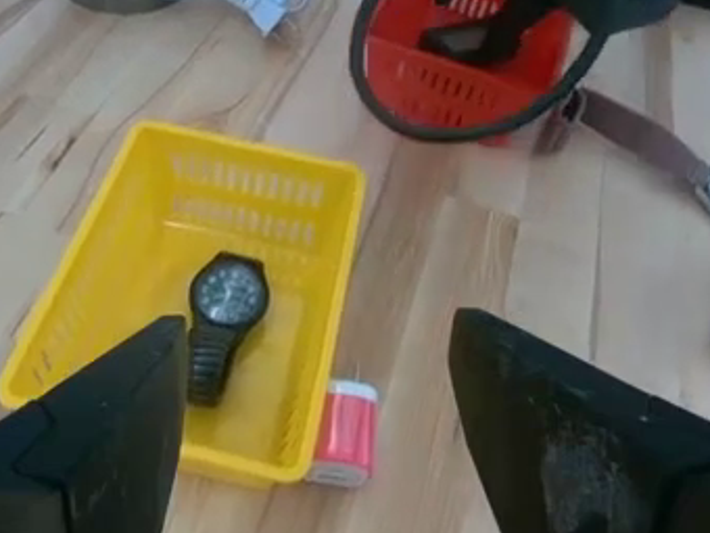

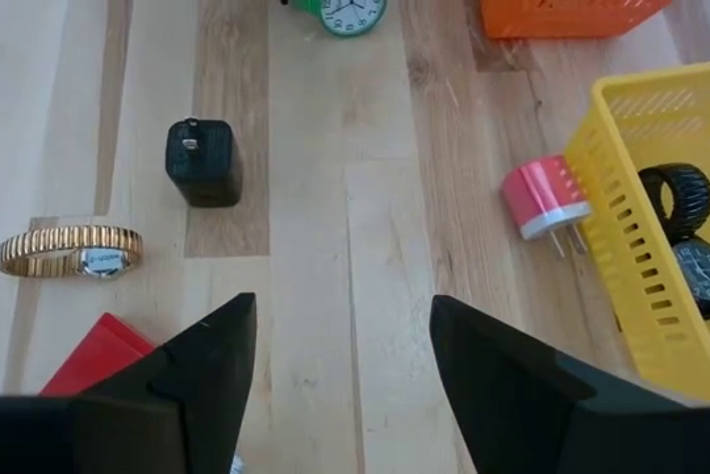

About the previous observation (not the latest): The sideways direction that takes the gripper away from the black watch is right.
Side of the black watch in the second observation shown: right.
